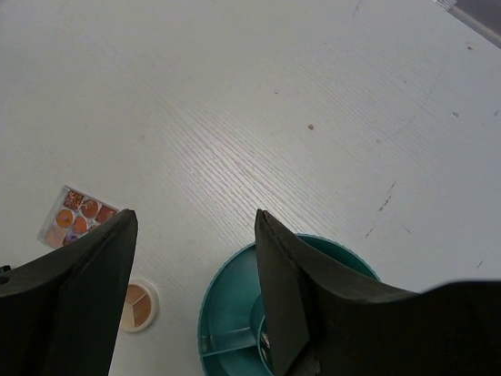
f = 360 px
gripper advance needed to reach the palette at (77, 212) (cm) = 13.4
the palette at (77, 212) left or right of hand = left
